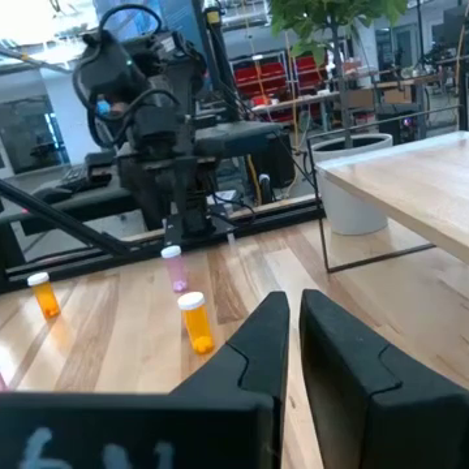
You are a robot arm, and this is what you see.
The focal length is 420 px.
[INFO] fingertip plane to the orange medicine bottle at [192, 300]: 28.0 cm.
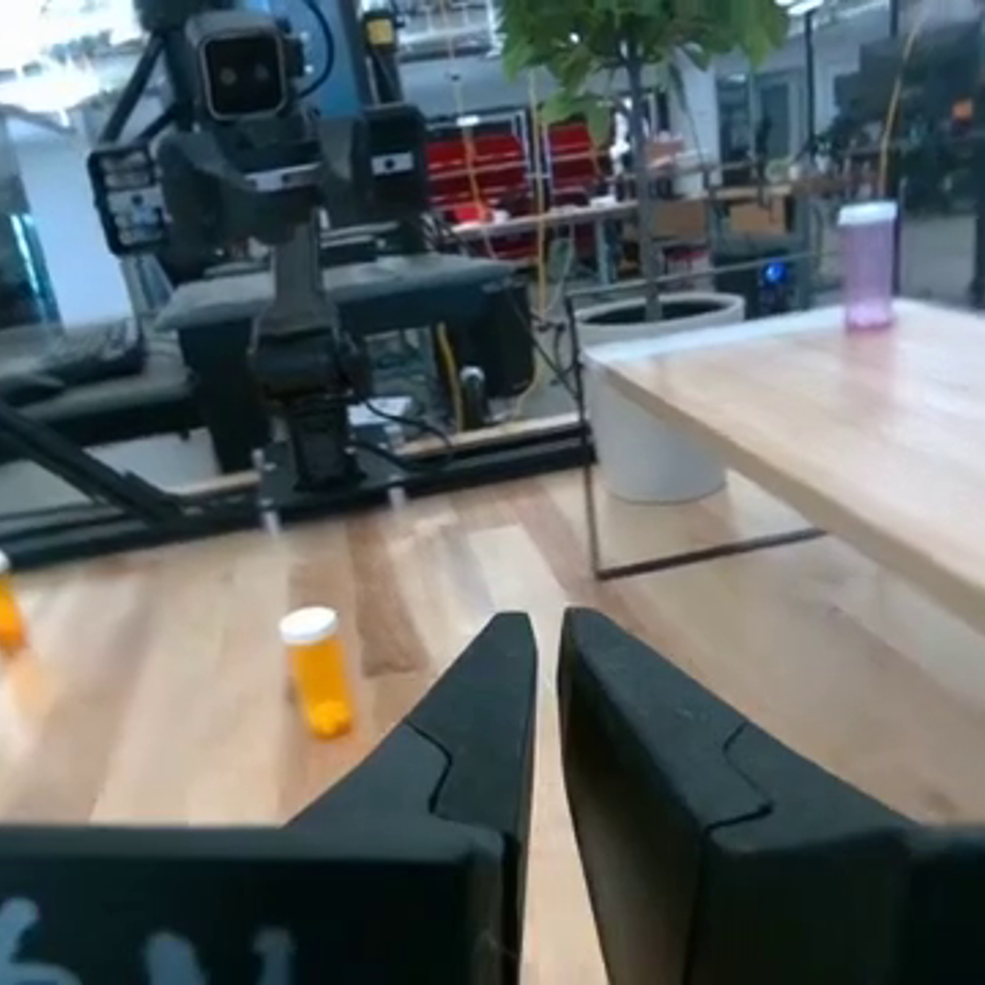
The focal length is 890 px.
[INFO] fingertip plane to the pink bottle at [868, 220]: 37.9 cm.
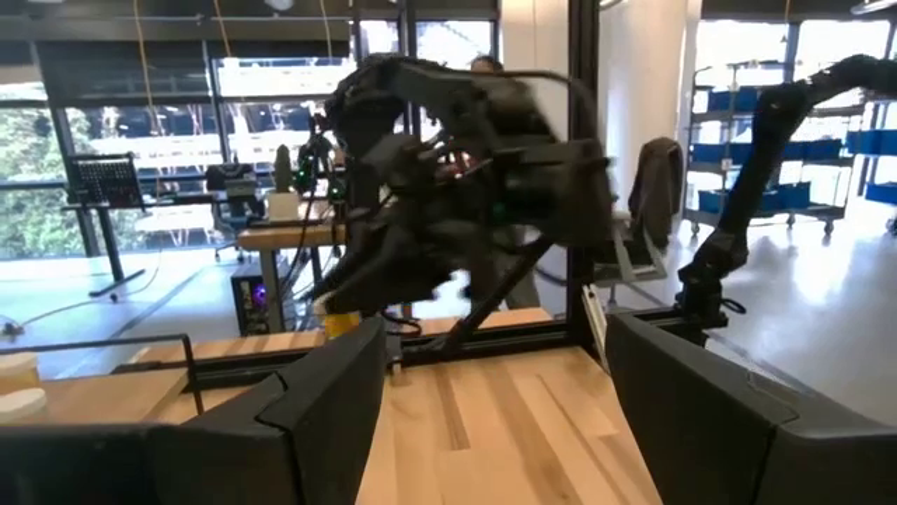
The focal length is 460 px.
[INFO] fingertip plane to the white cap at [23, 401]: 12.8 cm.
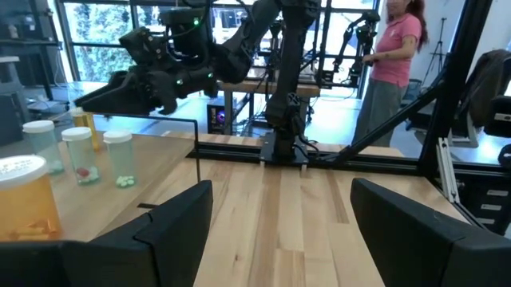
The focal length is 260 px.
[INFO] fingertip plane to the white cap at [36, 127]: 17.3 cm.
